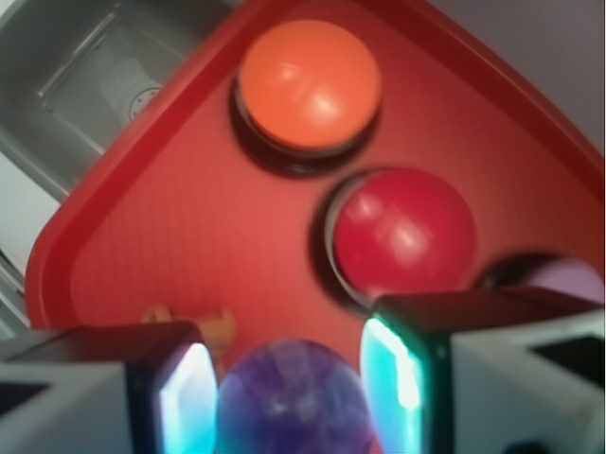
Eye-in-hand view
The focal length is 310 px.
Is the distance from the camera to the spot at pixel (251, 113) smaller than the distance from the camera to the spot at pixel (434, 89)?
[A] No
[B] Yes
[B]
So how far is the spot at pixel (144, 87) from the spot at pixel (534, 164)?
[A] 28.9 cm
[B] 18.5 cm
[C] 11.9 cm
[A]
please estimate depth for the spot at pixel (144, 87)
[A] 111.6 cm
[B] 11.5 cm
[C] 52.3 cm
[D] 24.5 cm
[D]
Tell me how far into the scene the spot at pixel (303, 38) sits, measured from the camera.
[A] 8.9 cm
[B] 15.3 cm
[B]
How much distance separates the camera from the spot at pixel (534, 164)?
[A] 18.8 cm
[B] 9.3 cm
[A]
